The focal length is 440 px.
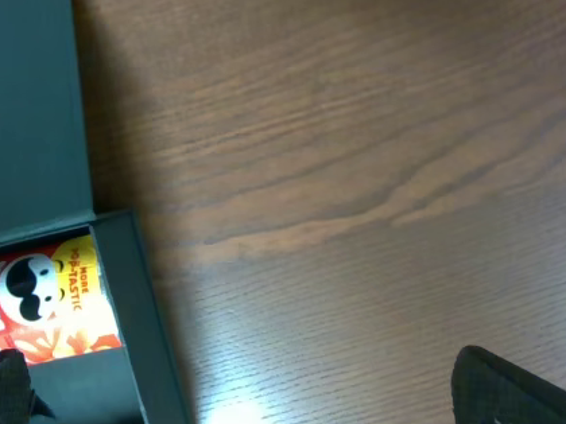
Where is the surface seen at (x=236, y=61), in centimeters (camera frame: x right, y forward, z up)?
(-3.1, 28.2, 9.7)

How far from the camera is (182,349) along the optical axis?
11.54 inches

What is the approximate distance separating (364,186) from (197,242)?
11.7 cm

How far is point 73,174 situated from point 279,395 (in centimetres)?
20.3

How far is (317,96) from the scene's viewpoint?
29.0 cm

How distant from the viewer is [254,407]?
0.302m

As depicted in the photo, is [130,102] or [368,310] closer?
[130,102]

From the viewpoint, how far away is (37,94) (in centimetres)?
22.1

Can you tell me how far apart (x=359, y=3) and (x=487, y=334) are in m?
0.240

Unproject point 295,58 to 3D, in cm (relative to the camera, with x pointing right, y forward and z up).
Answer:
(0.7, 28.7, 9.9)

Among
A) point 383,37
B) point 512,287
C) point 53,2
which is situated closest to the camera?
point 53,2

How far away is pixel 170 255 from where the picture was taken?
0.941 ft

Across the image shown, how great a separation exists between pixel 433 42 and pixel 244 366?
0.819 feet

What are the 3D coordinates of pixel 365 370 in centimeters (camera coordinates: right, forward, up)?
(5.7, 30.9, -11.1)

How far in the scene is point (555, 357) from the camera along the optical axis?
32.5cm

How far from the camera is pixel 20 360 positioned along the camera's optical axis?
8.6 cm

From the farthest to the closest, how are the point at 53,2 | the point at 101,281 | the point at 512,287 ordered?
the point at 512,287, the point at 53,2, the point at 101,281

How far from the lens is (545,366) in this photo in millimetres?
324

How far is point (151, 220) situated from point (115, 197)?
0.028 m

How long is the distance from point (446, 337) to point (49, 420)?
11.12 inches

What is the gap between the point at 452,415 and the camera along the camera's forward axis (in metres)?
0.320

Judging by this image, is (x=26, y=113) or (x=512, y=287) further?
(x=512, y=287)

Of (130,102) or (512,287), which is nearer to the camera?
(130,102)
